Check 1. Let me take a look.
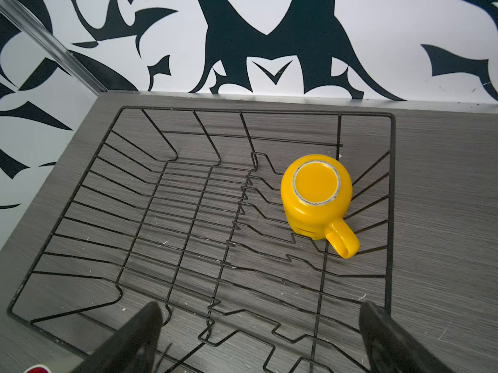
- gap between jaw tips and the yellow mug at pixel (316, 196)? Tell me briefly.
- My estimate: 15 cm.
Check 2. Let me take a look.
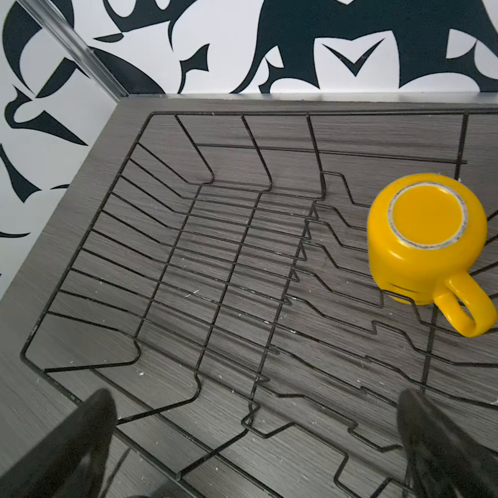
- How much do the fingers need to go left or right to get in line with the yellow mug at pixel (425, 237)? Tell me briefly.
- Close to 12 cm to the right.
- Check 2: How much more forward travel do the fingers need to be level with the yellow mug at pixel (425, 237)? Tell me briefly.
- 13 cm forward.
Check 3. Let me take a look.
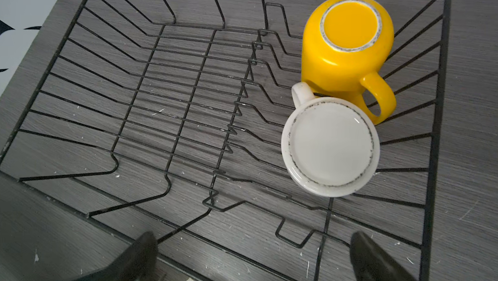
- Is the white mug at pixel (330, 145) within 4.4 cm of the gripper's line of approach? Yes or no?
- no
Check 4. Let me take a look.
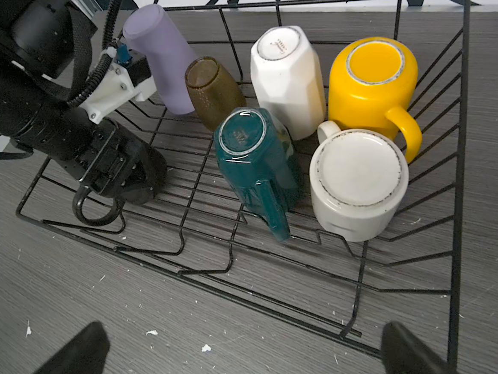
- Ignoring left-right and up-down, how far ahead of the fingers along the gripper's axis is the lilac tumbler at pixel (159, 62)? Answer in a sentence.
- It's 35 cm.
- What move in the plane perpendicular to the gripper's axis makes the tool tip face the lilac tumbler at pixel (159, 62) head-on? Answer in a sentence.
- You'd go 11 cm to the left and 4 cm up.
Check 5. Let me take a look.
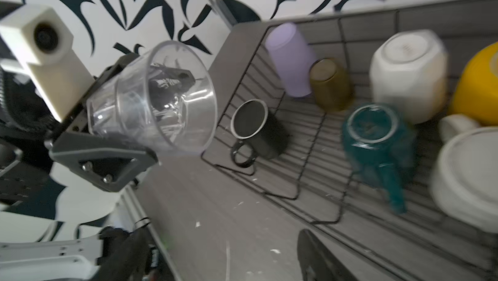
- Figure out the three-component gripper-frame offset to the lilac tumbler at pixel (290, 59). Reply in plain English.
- 13 cm to the right, 1 cm up and 34 cm forward to reach the lilac tumbler at pixel (290, 59).
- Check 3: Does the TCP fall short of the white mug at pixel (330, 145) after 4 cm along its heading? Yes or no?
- yes
